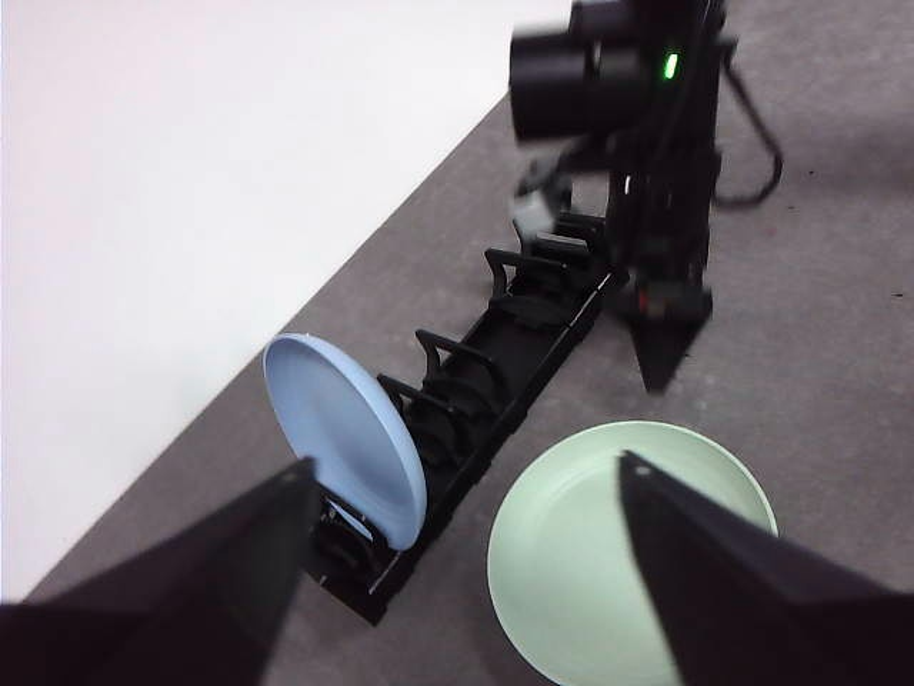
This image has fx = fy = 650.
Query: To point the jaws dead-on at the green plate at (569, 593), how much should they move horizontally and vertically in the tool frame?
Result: The move is 2.8 inches to the right and 10.2 inches down.
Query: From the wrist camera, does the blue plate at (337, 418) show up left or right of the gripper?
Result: Left for the blue plate at (337, 418).
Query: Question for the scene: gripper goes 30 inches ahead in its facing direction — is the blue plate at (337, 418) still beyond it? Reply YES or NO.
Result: NO
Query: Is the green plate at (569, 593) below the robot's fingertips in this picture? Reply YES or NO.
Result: YES.
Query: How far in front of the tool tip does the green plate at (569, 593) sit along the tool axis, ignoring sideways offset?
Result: Close to 10.3 inches.
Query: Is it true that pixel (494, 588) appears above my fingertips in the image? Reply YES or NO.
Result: NO.
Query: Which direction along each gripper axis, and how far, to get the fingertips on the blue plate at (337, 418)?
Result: Using the gripper's own axes, the move from the fingertips to the blue plate at (337, 418) is 4.4 inches to the left, 7.2 inches down and 15.1 inches forward.
